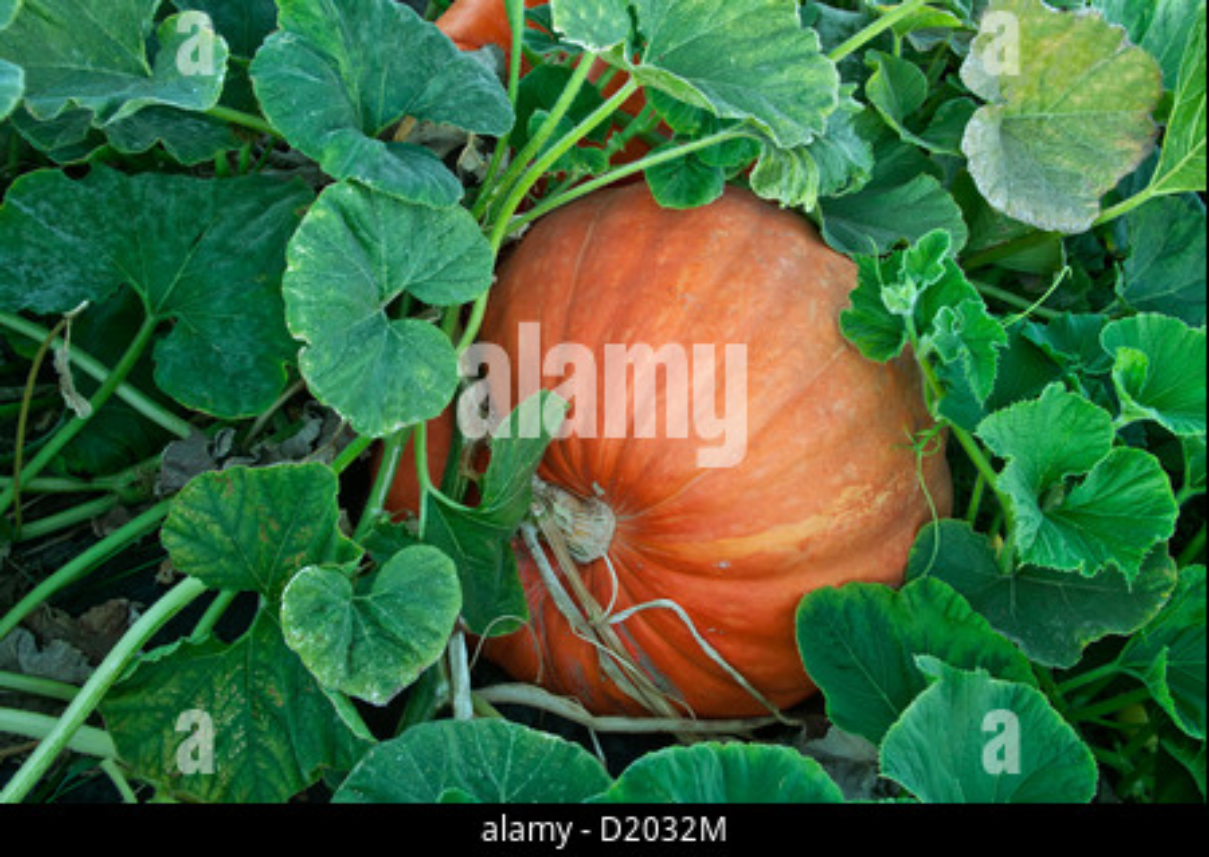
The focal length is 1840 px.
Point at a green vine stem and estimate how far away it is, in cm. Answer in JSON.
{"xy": [570, 197], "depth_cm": 137.0}
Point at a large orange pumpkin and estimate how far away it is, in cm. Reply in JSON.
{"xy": [659, 492], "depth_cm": 136.6}
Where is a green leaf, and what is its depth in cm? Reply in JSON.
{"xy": [474, 767], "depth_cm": 118.9}
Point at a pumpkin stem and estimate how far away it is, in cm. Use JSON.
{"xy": [578, 519], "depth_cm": 141.8}
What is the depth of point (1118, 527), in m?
1.27
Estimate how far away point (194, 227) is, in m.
1.36
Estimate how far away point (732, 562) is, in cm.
137.0
